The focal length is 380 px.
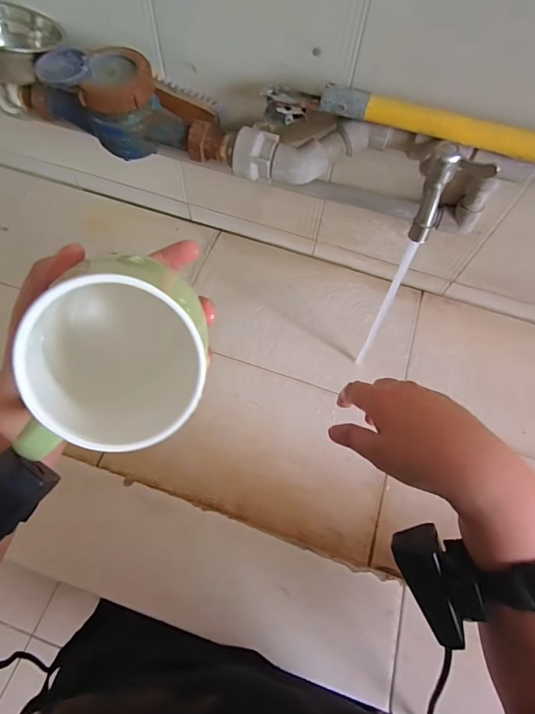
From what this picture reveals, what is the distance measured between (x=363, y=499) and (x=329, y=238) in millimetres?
433

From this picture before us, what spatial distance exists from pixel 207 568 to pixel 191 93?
0.582m

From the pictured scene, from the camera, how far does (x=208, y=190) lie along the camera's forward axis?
68.7cm

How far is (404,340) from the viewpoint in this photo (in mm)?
666

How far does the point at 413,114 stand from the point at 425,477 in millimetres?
387

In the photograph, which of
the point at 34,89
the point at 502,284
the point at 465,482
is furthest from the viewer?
the point at 502,284

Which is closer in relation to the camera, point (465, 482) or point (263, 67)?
point (465, 482)

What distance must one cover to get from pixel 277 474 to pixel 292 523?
0.224 ft

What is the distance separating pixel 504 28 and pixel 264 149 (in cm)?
27.3

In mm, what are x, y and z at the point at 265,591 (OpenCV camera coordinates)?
(-2, 223, 366)

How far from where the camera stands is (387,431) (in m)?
0.267

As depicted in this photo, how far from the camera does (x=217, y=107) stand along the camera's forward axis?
524 mm

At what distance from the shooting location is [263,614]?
1.171 ft

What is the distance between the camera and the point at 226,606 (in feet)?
1.168

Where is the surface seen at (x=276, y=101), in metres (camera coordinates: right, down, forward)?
(0.011, -0.304, 0.458)

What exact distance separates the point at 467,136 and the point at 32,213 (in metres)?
0.822

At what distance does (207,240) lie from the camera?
0.737 m

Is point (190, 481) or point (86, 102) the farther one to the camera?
point (190, 481)

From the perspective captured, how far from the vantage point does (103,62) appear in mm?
453

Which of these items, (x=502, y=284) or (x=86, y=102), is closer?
(x=86, y=102)

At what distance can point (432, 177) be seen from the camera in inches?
15.90

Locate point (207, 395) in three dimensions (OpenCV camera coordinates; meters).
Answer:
(-0.092, 0.059, 0.585)

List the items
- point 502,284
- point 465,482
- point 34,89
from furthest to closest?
point 502,284 → point 34,89 → point 465,482
